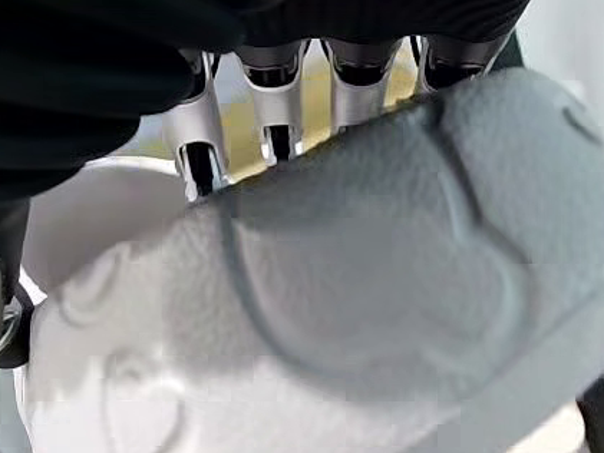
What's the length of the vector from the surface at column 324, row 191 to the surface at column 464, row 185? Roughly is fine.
1 inch

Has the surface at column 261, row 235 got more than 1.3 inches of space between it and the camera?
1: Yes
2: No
1

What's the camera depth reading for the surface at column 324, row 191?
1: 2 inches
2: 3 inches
2

